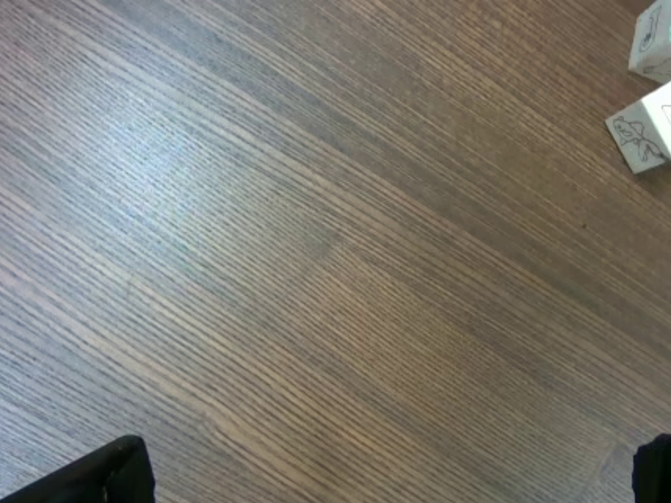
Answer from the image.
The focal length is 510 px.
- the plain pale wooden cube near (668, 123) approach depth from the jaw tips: 16 cm.
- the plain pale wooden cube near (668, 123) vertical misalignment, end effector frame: 4 cm up.
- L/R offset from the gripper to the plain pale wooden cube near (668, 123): 12 cm to the right.
